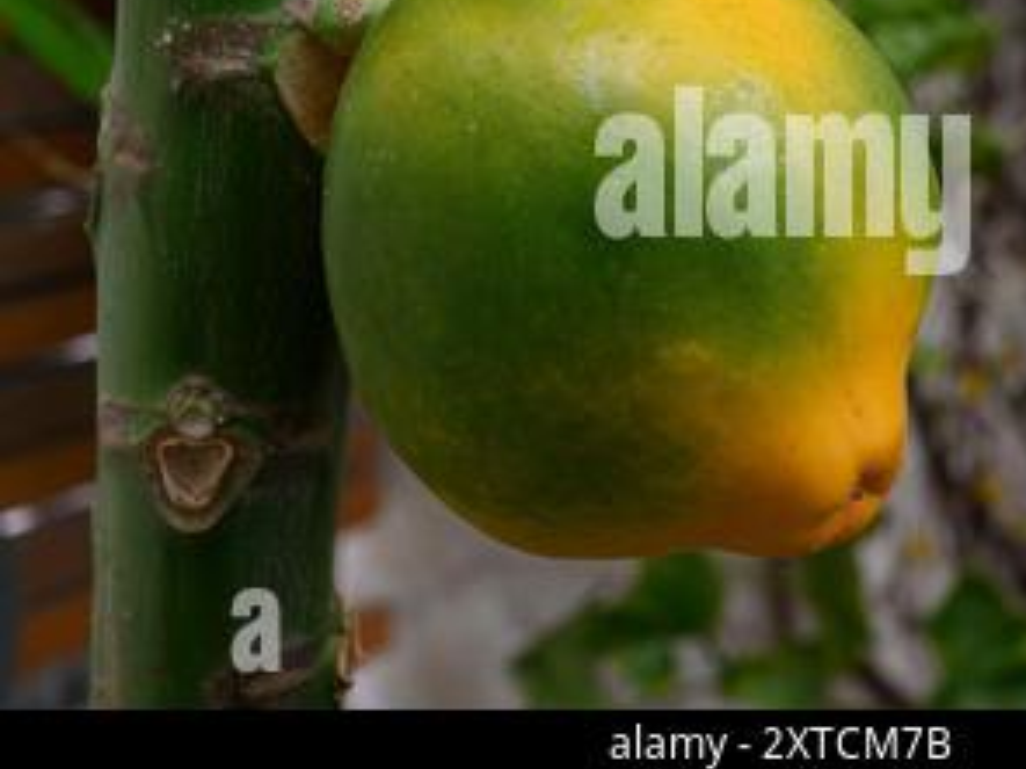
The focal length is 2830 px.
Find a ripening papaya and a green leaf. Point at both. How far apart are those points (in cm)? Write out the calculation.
Ripening papaya: at (624, 245), depth ≈ 51.8 cm
Green leaf: at (624, 635), depth ≈ 100.3 cm
Gap across the image ≈ 14.5 cm
Depth gap = 100.3 − 51.8 = 48.5 cm
Straight-line distance = √(gap across the image² + depth gap²) = √(14.5² + 48.5²) = 50.6 cm
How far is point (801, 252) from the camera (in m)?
0.523
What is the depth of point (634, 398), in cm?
51.7
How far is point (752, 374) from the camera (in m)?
0.521
